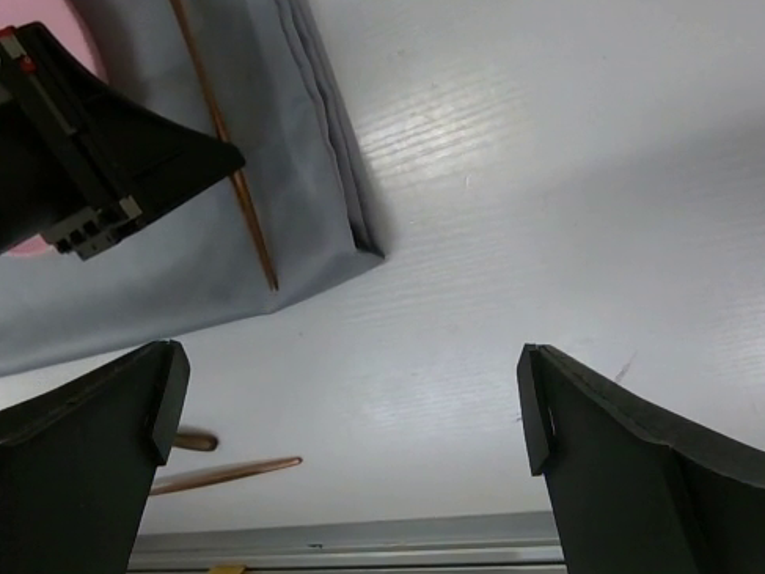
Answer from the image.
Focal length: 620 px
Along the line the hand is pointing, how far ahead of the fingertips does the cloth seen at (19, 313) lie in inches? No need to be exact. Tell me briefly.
Around 8 inches to go.
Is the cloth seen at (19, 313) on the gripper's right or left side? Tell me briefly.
I'd say left.
